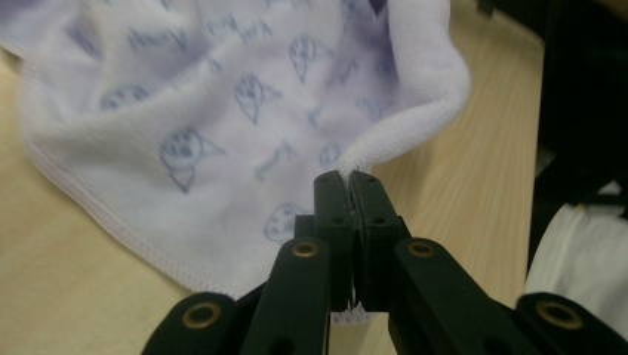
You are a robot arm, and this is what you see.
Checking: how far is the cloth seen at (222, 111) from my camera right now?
0.151 m from the camera.
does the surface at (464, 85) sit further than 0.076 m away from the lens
Yes
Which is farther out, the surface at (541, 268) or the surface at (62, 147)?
The surface at (541, 268) is farther.
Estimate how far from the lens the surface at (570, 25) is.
Somewhere near 0.355 m.
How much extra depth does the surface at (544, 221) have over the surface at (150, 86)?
It's 0.163 m farther away.
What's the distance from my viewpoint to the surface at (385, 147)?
It's 0.122 m away.
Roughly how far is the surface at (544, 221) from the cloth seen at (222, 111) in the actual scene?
Roughly 0.307 m.
